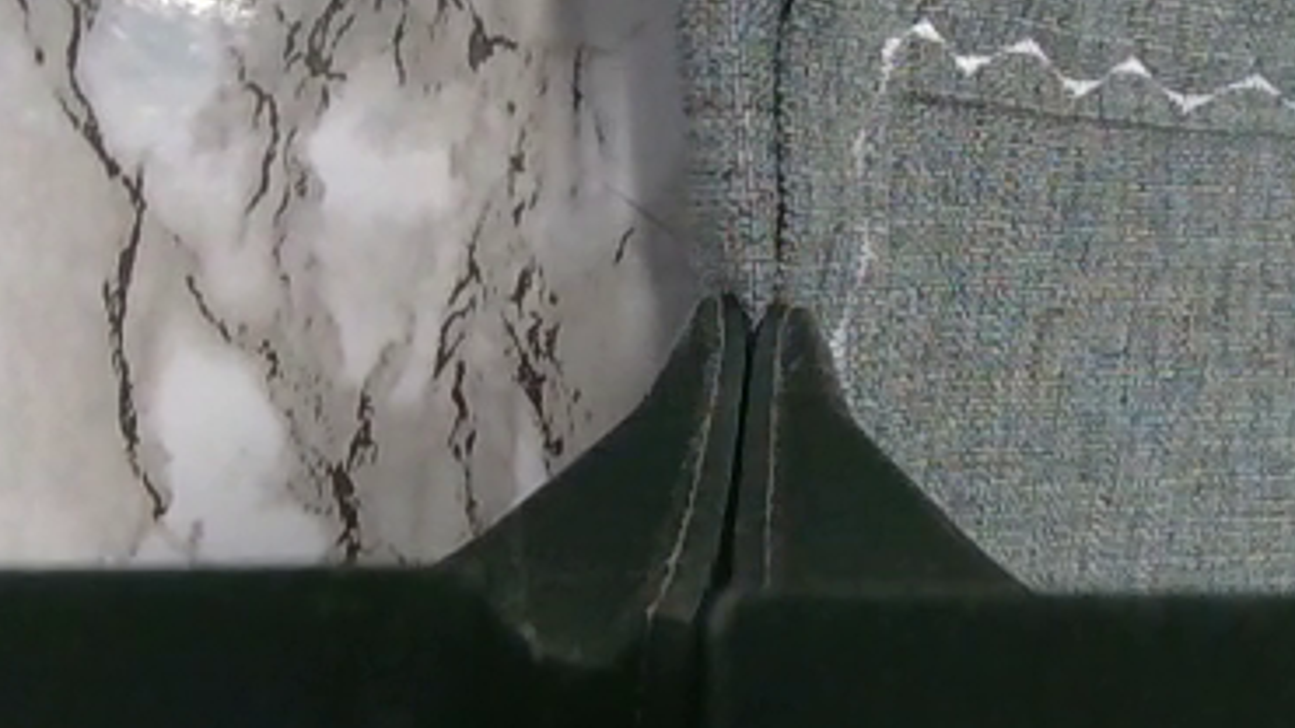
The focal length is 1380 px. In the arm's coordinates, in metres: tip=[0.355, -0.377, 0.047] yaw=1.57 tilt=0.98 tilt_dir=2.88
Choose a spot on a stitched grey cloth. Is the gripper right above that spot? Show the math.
Stitched grey cloth: at (1293, 183)
Spot straight below the gripper: (700, 328)
Error right in the image: about 0.090 m
Error up in the image: about 0.019 m
Image right, in the arm's axes = (cos(yaw), sin(yaw)) = (cos(1.57), sin(1.57)) = (0.001, 1.000)
Image up, in the arm's axes = (-sin(yaw), cos(yaw)) = (-1.000, 0.001)
Move = error right * image right + error up * image up = 0.090 * (0.001, 1.000) + 0.019 * (-1.000, 0.001) = (-0.019, 0.090) m
Goal = tip + move = (0.355, -0.377) + (-0.019, 0.090) = (0.336, -0.287) m
Length of the move = sqrt((-0.019)^2 + 0.090^2) = 0.092 m
Lined up (within 0.02 m)? 0.092 >= 0.02, so no
